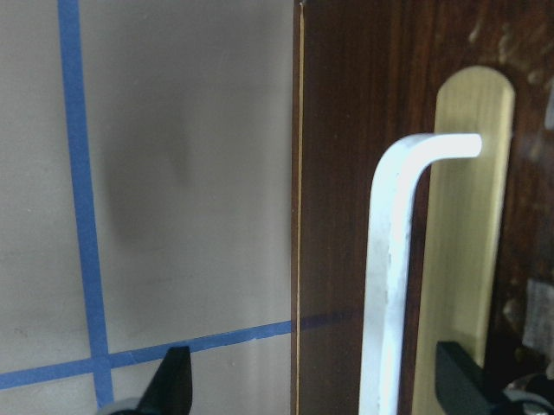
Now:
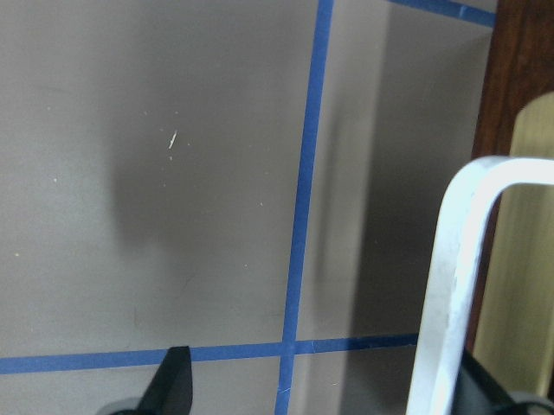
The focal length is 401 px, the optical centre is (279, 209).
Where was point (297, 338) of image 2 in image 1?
[110, 351]
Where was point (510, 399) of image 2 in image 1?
on the gripper
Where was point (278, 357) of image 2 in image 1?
[90, 374]
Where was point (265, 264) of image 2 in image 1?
[50, 276]
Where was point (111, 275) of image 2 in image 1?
out of view
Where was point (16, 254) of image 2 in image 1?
out of view
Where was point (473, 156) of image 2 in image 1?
[291, 130]
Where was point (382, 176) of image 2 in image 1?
[182, 164]
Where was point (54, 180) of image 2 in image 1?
out of view
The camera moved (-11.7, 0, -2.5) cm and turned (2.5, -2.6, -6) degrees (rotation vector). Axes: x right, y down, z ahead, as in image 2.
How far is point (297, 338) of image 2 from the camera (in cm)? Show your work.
Match in image 1: (110, 351)
Lens distortion: small
With the camera's turn undone = (110, 351) rotated by (-2.5, 2.6, 6) degrees = (114, 351)
Shift in x = 114 - 297 = -183 px
Pixels from centre = 114 - 279 = -165 px
Depth = (focal length * move right - pixels from centre * move ahead) / shift = (401 * (-11.7) - (-165) * (-2.5)) / (-183) = (-4691.7 - 412.5) / (-183) = -5104.2 / (-183) = 27.9 cm
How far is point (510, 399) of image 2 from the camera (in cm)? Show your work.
Match in image 1: it moves with the camera, so can't triangulate
Estimated depth ~ 11.0 cm
